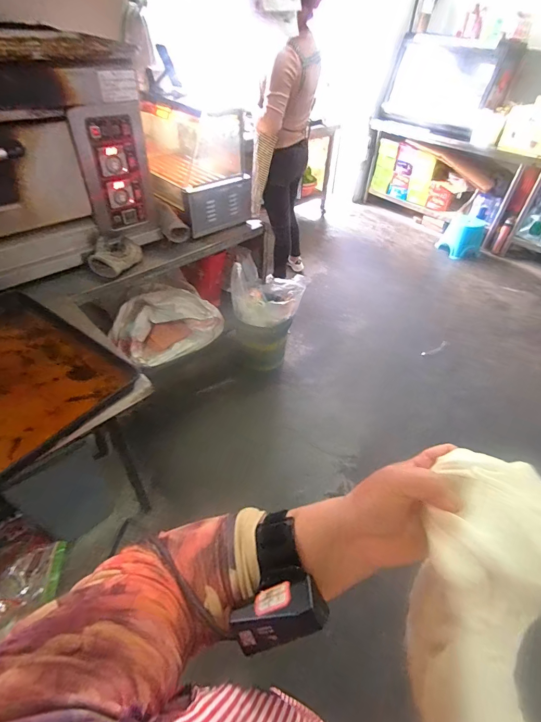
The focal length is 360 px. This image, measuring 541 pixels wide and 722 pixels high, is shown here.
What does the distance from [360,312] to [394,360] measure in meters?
0.479

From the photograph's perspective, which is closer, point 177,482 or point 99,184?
point 99,184

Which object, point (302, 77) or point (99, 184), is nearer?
point (99, 184)

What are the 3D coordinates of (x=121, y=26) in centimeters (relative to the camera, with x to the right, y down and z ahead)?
(-77.2, -174.1, 182.9)

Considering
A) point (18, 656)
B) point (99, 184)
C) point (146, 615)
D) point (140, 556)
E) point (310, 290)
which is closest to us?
point (18, 656)

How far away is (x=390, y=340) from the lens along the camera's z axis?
222.4cm

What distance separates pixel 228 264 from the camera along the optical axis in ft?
6.571

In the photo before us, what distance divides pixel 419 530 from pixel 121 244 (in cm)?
149.5

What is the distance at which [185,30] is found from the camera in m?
1.802

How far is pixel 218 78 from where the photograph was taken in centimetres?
193.7

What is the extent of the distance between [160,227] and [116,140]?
0.344 metres

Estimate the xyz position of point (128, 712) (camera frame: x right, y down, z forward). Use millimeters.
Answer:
(-76, 188, 202)

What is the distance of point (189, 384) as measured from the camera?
2048 millimetres

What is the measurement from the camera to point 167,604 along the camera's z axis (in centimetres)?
28.0

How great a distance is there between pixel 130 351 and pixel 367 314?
153.6 cm

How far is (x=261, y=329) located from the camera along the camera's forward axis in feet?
6.298

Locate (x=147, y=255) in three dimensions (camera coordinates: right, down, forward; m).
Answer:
(-0.529, -0.457, 1.546)

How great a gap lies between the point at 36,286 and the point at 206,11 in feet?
5.414

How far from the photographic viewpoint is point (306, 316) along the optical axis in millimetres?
2403

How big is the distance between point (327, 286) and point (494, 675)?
100.76 inches

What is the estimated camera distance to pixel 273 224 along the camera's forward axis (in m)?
2.250

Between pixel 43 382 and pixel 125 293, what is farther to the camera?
pixel 125 293

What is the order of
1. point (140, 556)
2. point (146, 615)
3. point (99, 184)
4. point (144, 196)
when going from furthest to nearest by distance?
point (144, 196)
point (99, 184)
point (140, 556)
point (146, 615)
